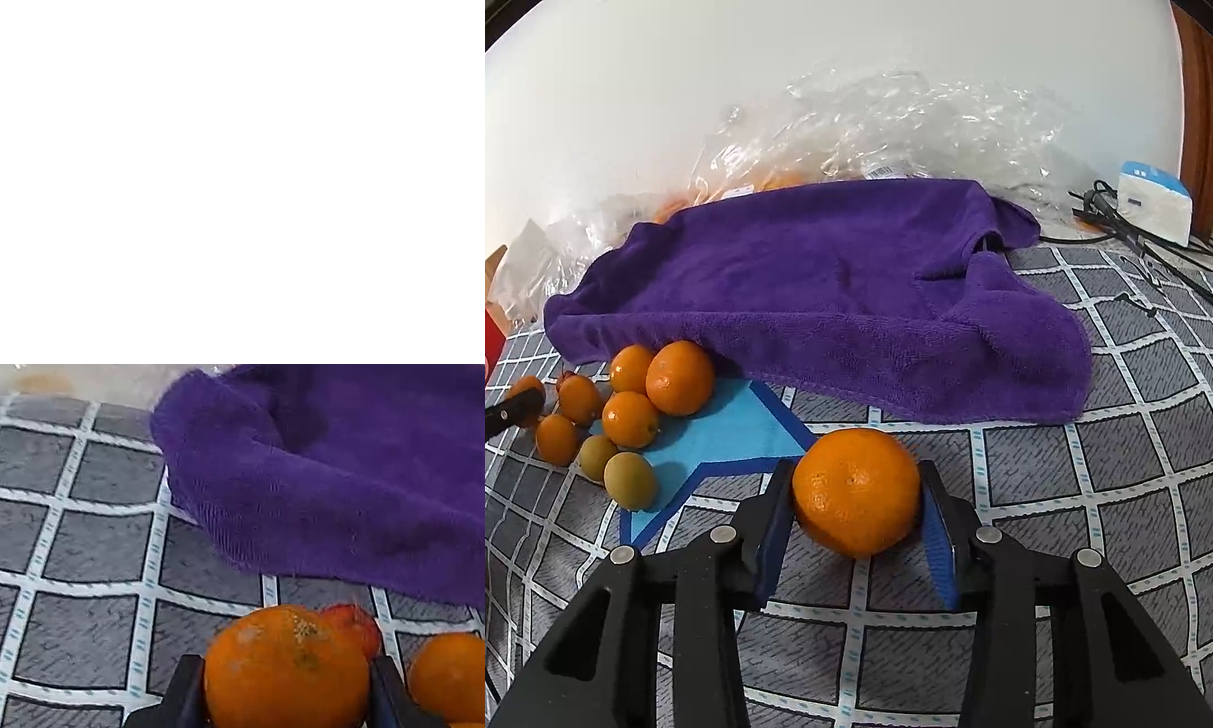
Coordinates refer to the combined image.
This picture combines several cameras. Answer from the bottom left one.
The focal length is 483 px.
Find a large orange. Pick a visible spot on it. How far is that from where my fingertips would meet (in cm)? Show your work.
Where the fingertips would meet: at (285, 670), depth ≈ 13.1 cm
Large orange: at (286, 688), depth ≈ 9.8 cm
Forward = object depth - fingertip depth = 9.8 - 13.1 = -3.3 cm
Right of the fingertips ≈ 0.0 cm
Down from the fingertips ≈ -0.5 cm
Straight-line distance = √(forward² + right² + down²) = √((-3.3)² + 0.0² + (-0.5)²) = 3.3 cm
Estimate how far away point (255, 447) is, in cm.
15.9
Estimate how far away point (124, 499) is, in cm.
18.2
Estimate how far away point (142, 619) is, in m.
0.147
